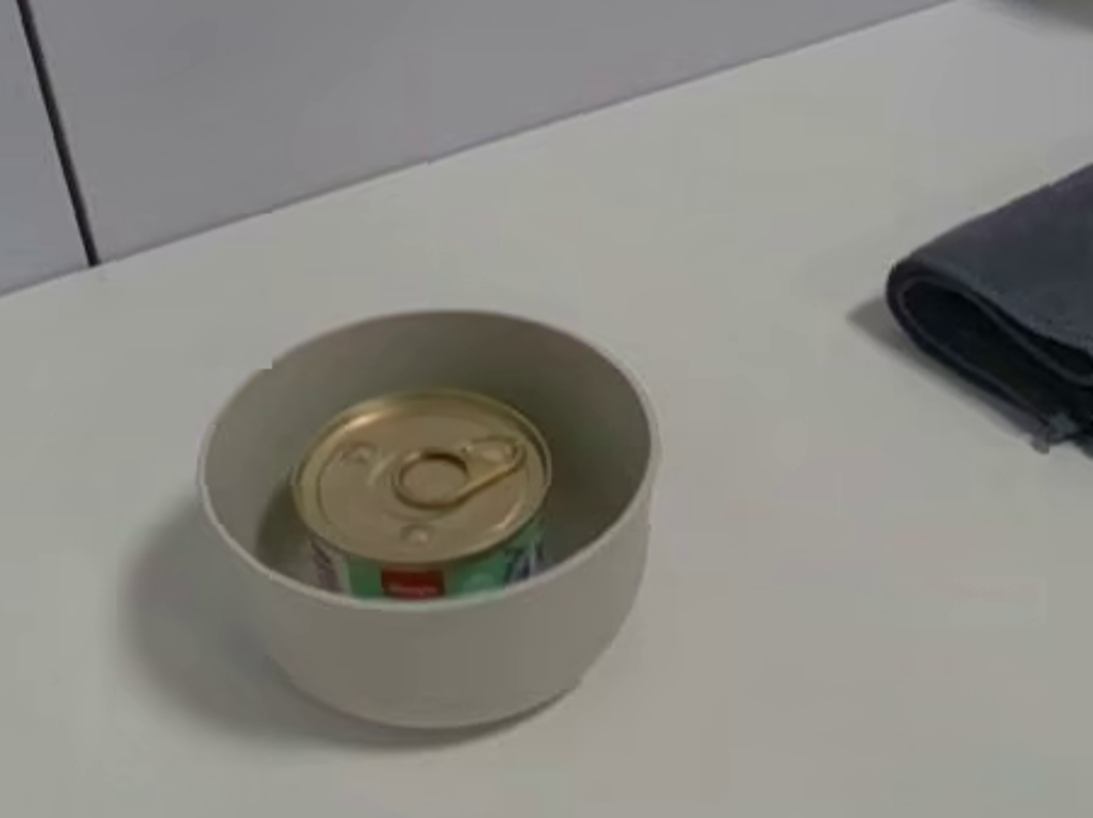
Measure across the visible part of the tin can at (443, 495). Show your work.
Real size ~ 6.7 cm
Opposite edges: (295, 495), (545, 495)
Size in the image = 545 - 295 = 250 px
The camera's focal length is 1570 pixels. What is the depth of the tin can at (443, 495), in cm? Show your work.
Depth = focal length * real size / size in the image = 1570 * 6.7 / 250 = 42.1 cm
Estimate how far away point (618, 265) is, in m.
0.550
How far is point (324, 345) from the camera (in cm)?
43.2
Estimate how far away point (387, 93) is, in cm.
58.3
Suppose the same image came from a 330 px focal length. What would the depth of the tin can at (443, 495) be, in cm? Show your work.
Depth = focal length * real size / size in the image = 330 * 6.7 / 250 = 8.8 cm
